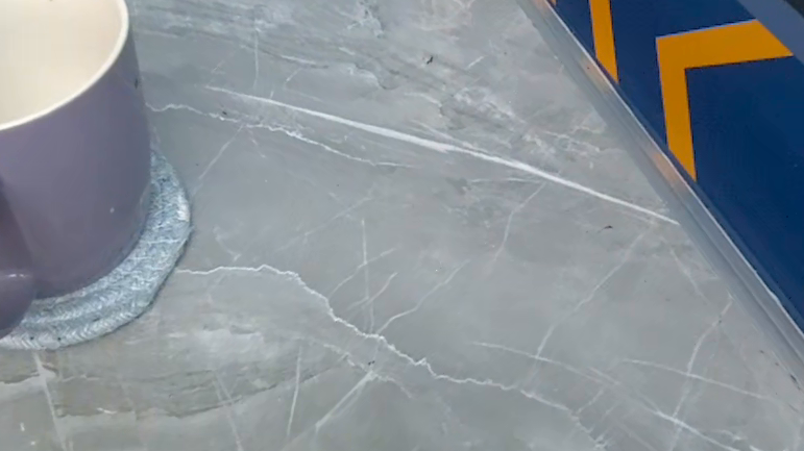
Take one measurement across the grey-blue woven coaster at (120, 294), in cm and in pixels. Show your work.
Real size ≈ 8.0 cm
Edge pixels: (49, 349), (183, 188)
Size in pixels = √((183 - 49)² + (349 - 188)²) = 209 px
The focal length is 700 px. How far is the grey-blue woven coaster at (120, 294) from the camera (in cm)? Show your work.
Distance = focal length × real size / size in pixels = 700 × 8.0 / 209 = 26.8 cm
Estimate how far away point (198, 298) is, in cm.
27.4
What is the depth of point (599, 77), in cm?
45.6
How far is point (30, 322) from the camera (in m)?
0.252
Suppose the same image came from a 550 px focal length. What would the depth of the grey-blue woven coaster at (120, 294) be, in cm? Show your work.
Distance = focal length × real size / size in pixels = 550 × 8.0 / 209 = 21.1 cm
